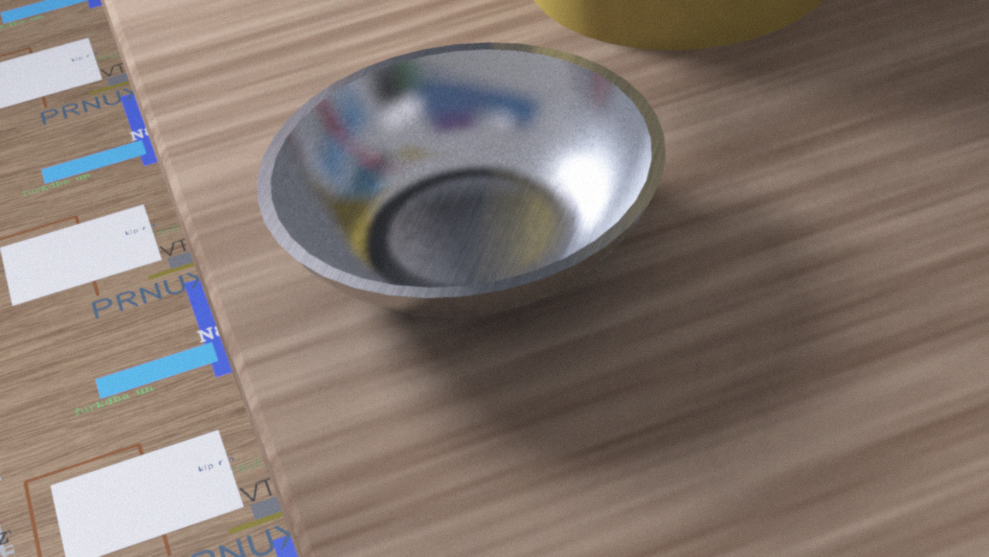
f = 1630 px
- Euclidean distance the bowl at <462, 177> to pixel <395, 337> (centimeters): 5.0
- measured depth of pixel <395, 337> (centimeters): 34.8
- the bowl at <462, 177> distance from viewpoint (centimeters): 38.0
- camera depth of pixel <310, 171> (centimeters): 36.8
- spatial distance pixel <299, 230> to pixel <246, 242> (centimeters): 3.0
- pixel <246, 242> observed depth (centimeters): 37.7
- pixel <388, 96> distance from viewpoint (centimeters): 38.2
